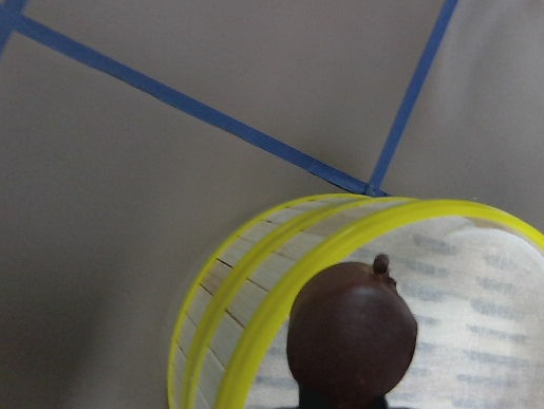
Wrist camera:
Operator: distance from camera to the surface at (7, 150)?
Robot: 10.7 inches
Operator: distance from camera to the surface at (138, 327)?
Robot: 11.7 inches
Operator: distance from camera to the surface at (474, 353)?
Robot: 10.7 inches
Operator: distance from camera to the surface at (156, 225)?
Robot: 11.7 inches
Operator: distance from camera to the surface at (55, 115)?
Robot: 11.0 inches
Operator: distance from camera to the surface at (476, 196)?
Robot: 14.8 inches
